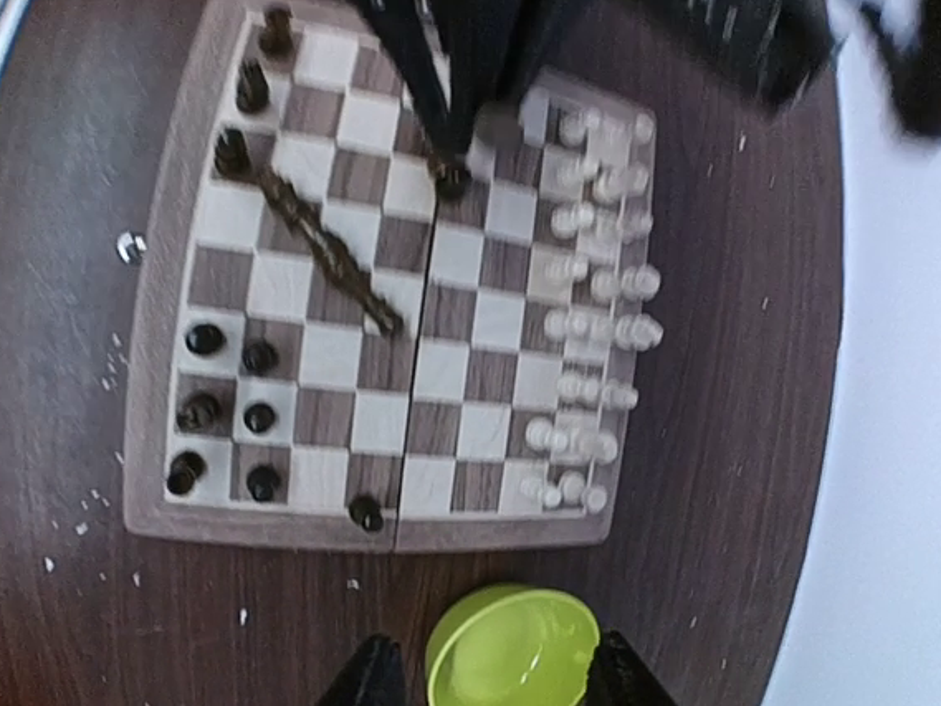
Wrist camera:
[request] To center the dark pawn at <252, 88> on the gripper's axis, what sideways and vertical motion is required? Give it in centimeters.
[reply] left: 10.9 cm, up: 11.1 cm
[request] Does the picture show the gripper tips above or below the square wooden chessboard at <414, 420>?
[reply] below
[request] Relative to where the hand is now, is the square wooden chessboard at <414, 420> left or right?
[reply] left
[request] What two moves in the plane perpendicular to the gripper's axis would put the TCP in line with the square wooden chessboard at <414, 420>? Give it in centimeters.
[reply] left: 4.0 cm, down: 5.8 cm
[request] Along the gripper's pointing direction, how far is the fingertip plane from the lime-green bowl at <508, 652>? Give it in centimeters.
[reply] 16.9 cm
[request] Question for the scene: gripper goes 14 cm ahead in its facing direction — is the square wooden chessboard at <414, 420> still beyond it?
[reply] yep
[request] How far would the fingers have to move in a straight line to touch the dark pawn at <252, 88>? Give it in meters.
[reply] 0.244 m
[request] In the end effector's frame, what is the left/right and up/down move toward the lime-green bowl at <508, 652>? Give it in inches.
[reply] right: 0.5 in, down: 8.9 in
